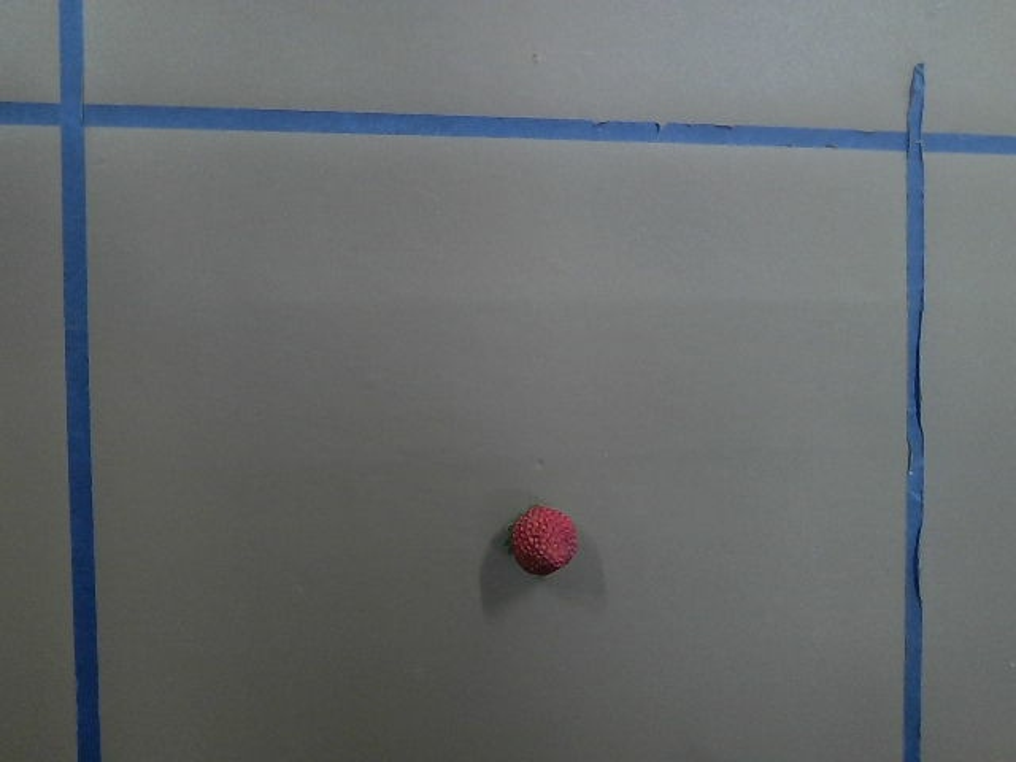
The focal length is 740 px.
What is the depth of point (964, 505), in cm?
38.1
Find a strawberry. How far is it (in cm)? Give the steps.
Position in the image: (545, 538)
Edges: (529, 509), (558, 568)
Size in pixels = sqrt((558 - 529)^2 + (568 - 509)^2) = 66 px
Actual size ≈ 2.9 cm
Depth = focal length * actual size / size in pixels = 740 * 2.9 / 66 = 32.5 cm
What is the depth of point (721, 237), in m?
0.36
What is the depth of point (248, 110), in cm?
32.9
